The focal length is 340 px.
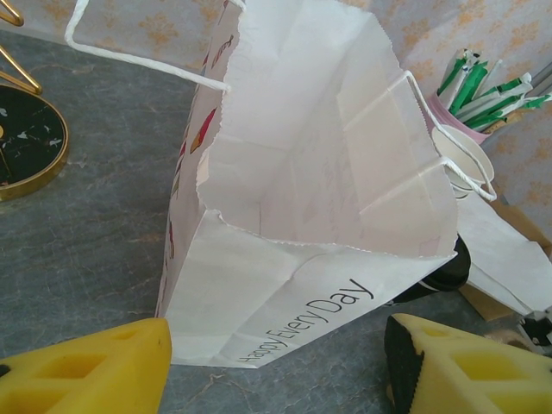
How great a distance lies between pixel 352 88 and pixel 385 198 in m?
0.107

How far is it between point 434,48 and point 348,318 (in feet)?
2.050

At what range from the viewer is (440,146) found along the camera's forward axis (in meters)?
0.387

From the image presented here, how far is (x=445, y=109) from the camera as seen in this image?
1.601 feet

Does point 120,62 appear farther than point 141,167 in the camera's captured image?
Yes

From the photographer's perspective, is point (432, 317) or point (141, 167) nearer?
point (141, 167)

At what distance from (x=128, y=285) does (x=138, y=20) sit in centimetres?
41.1

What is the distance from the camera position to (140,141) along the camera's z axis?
1.474 ft

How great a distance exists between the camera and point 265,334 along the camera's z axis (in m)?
0.240

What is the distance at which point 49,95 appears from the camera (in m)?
0.434

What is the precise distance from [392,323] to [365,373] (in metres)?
0.351

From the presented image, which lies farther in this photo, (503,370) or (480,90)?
(480,90)

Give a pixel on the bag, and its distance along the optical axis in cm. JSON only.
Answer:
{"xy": [328, 172], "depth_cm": 28.2}

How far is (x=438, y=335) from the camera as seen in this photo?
7.6 cm

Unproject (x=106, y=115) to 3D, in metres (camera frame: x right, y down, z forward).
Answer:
(-0.221, -0.124, 0.452)

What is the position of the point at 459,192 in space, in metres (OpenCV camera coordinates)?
(0.215, -0.017, 0.387)

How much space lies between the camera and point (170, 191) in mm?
422

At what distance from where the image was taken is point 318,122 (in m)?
0.309
